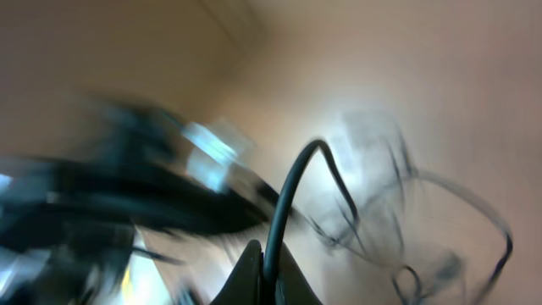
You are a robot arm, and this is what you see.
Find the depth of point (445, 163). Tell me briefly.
Seen from the camera, point (445, 163) lies at a depth of 16.3 inches.
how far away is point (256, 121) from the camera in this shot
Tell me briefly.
Looking through the camera, point (256, 121) is about 28.1 inches away.
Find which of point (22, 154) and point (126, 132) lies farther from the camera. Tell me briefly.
Checking point (22, 154) against point (126, 132), the farther from the camera turns out to be point (22, 154).
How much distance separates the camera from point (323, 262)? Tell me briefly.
Point (323, 262) has a depth from the camera of 18.2 inches.
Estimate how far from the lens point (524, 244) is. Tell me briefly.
The distance between the lens and point (524, 244) is 13.0 inches.
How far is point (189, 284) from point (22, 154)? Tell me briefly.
Straight-line distance, point (189, 284) to point (22, 154): 21.2 inches.
